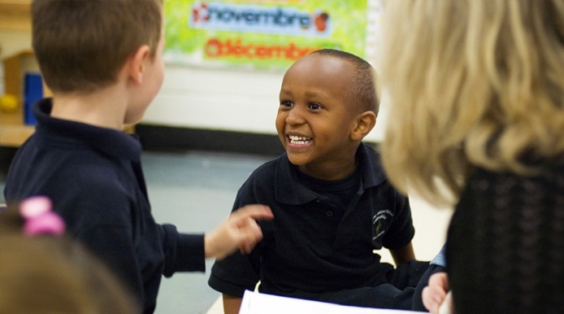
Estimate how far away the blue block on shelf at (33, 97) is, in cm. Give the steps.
Edges: (33, 72), (33, 125)
Physical span: about 15.9 cm
Span in pixels = 125 - 72 = 53 px
Focal length: about 1270 px
Depth = focal length * physical span / span in pixels = 1270 * 15.9 / 53 = 381.0 cm
